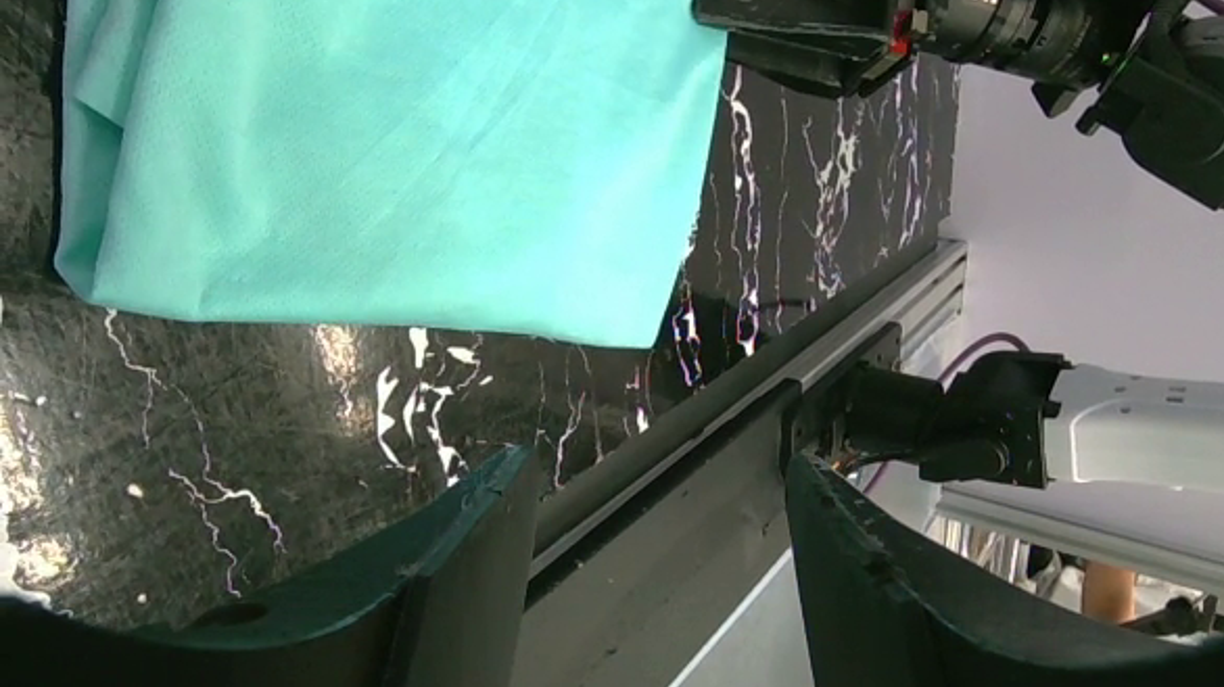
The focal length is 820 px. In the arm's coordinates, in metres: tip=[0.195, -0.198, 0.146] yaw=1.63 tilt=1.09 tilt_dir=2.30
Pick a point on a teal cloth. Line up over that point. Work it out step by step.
Teal cloth: at (406, 86)
Spot straight below the gripper: (245, 347)
Gap right in the image: about 0.043 m
Gap up in the image: about 0.070 m
Image right, in the arm's axes = (cos(yaw), sin(yaw)) = (cos(1.63), sin(1.63)) = (-0.059, 0.998)
Image up, in the arm's axes = (-sin(yaw), cos(yaw)) = (-0.998, -0.059)
Move = gap right * image right + gap up * image up = 0.043 * (-0.059, 0.998) + 0.070 * (-0.998, -0.059) = (-0.072, 0.039) m
Target = tip + move = (0.195, -0.198) + (-0.072, 0.039) = (0.123, -0.159) m
Distance to move = sqrt((-0.072)^2 + 0.039^2) = 0.082 m
Lined up to begin with (within 0.02 m)? 0.082 >= 0.02, so no
